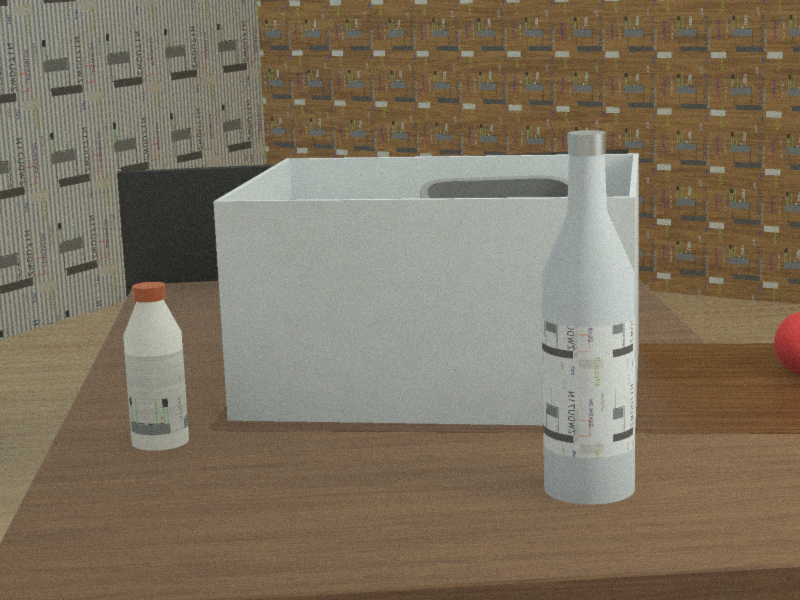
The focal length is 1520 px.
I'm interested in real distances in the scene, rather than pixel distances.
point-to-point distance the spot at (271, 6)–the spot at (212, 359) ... 4.00 m
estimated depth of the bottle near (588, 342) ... 1.21 m
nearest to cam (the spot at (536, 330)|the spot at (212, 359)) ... the spot at (536, 330)
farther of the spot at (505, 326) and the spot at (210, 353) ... the spot at (210, 353)
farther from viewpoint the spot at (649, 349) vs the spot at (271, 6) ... the spot at (271, 6)
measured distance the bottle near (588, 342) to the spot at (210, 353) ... 0.66 m
